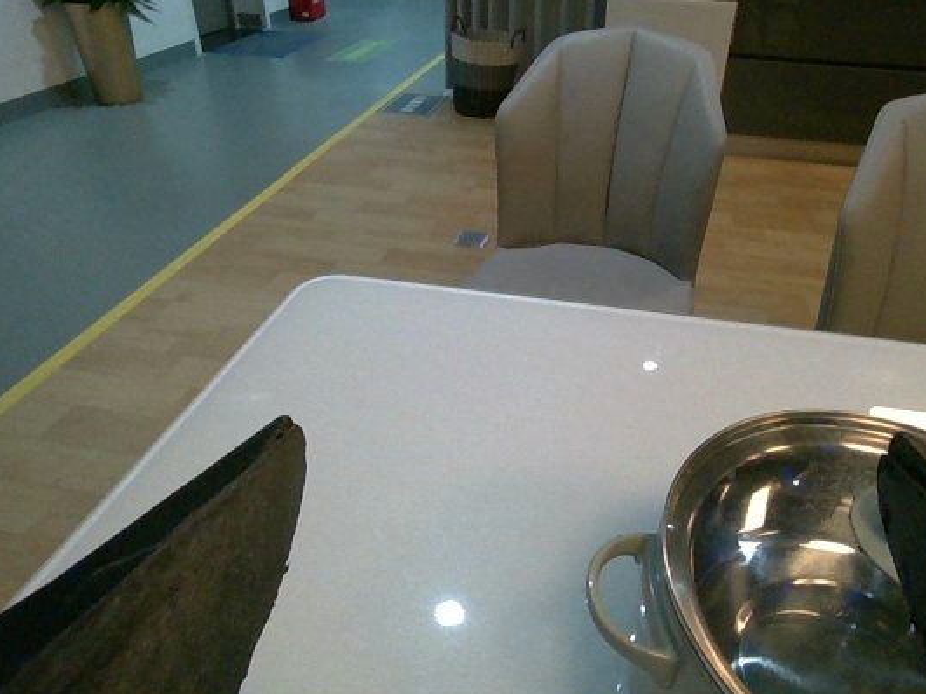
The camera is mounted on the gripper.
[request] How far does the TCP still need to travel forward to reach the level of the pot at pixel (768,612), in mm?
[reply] Around 192mm
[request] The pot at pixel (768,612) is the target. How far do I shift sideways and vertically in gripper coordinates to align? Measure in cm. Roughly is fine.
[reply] 14cm right, 30cm down
